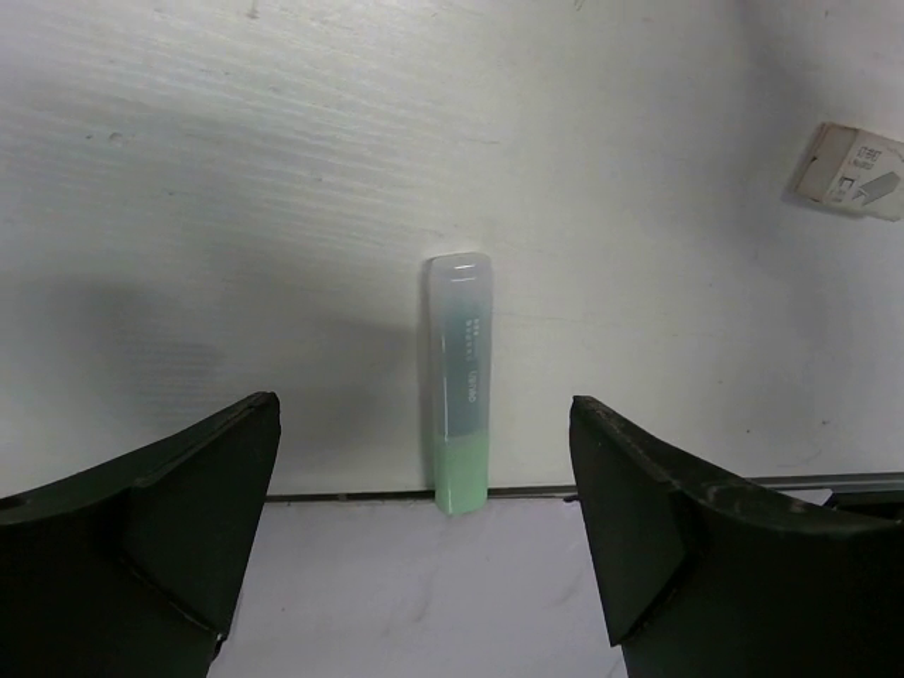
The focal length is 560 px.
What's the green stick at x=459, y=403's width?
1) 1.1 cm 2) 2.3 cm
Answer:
2) 2.3 cm
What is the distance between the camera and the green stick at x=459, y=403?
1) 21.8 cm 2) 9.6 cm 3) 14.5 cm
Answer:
1) 21.8 cm
